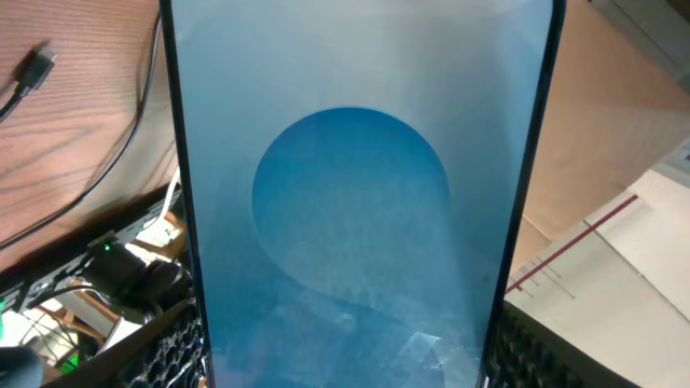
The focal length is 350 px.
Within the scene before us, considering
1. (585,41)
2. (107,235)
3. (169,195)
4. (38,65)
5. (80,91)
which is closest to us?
(38,65)

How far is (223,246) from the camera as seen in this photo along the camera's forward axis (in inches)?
3.03

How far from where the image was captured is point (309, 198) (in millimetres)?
73

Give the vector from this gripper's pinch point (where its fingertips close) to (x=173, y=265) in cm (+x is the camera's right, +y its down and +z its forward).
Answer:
(-25.1, 6.9, 40.7)

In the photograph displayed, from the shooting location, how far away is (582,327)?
245.2cm

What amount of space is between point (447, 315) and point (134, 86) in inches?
14.97

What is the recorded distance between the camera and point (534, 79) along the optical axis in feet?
0.21

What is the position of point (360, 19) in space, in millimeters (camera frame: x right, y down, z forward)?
(2, -31, 61)

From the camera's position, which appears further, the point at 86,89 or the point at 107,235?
the point at 107,235

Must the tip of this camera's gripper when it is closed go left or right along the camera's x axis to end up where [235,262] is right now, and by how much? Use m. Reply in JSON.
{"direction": "left", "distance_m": 0.024}

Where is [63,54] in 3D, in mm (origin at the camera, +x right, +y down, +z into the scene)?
(-204, -100, 248)

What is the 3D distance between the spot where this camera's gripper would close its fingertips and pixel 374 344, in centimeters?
1.3

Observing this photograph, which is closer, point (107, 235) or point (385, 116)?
point (385, 116)

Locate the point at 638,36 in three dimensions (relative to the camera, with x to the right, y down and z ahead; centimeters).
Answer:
(59.1, -32.2, 70.5)

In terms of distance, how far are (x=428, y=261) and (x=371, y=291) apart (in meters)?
0.01

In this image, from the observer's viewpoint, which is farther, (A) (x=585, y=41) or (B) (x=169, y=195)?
(A) (x=585, y=41)

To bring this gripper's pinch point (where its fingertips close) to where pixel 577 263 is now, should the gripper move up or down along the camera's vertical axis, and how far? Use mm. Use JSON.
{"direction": "down", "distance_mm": 469}

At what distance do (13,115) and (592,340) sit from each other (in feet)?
10.06

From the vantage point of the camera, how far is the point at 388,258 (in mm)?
77

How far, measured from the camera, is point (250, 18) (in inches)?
2.41

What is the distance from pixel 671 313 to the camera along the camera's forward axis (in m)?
2.11

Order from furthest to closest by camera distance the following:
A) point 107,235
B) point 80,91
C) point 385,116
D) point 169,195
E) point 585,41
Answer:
1. point 585,41
2. point 169,195
3. point 107,235
4. point 80,91
5. point 385,116

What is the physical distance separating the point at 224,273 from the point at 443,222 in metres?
0.05

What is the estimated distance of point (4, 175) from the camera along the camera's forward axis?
0.929 feet

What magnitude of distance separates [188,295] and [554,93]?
0.83 metres

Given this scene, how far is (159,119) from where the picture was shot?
43.8 centimetres

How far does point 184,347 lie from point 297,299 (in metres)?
0.03
